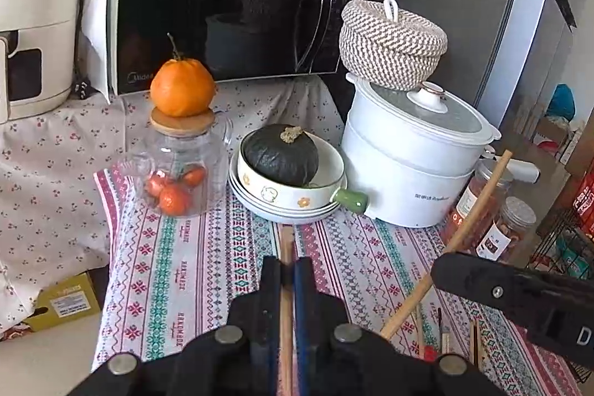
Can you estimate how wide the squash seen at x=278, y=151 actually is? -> 103 millimeters
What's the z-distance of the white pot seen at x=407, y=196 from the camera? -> 456 millimeters
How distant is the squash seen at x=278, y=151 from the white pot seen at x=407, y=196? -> 191 millimeters
